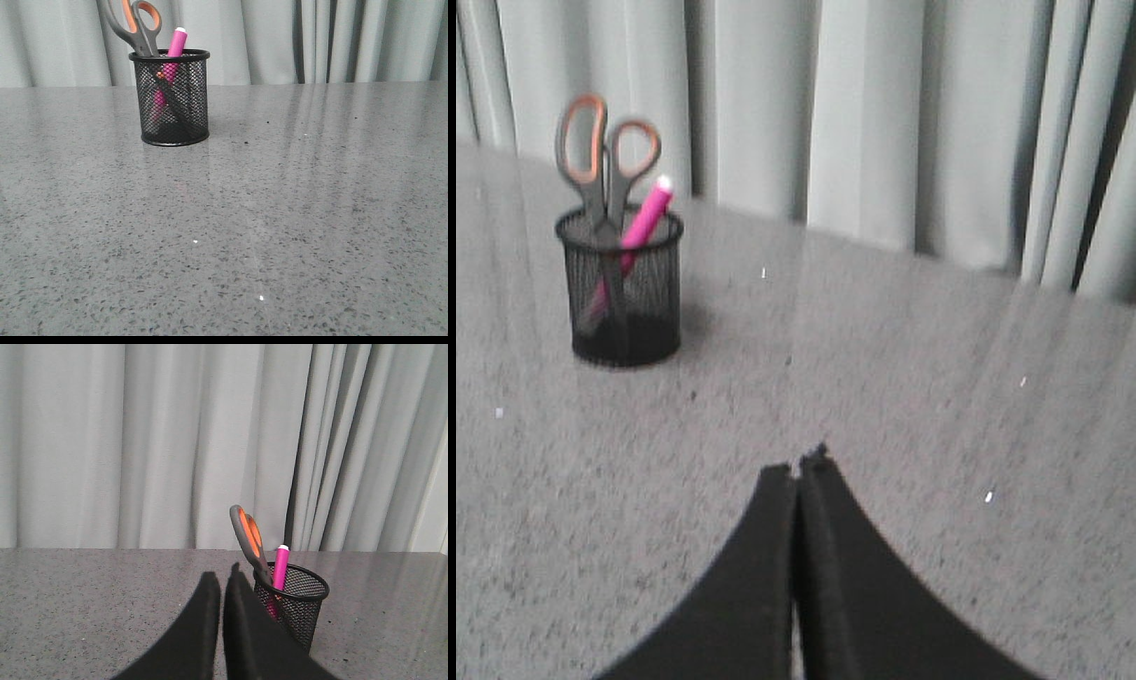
If you measured from the camera, how much farther would the spot at pixel (257, 446) be than the bin at (294, 609) in millimeters?
It's 309 millimeters farther away.
camera to the spot at pixel (200, 436) distance pls
Report lengths in millimeters.
The camera is 668 millimeters from the spot at pixel (200, 436).
Say the depth of the spot at pixel (14, 603). Report lengths in millimeters.
Estimated at 433 millimeters.
Depth reading at the spot at pixel (102, 643) in millimeters?
Estimated at 388 millimeters.
Where along the depth axis is the spot at pixel (308, 642), counting from the camera in millimeters?
It's roughly 398 millimeters from the lens.
